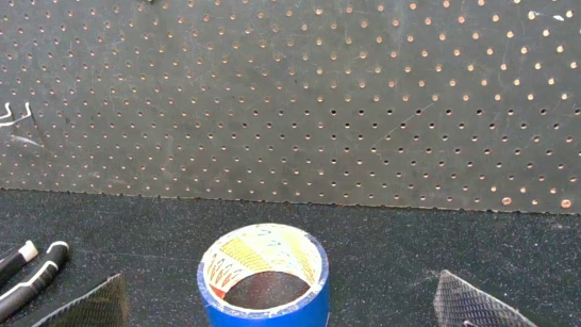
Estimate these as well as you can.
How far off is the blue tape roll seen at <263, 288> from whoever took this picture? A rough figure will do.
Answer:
Roughly 29 centimeters.
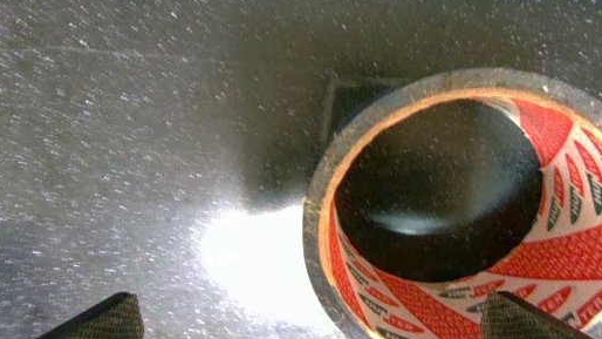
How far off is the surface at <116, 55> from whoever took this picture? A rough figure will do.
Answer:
Roughly 16 centimeters.
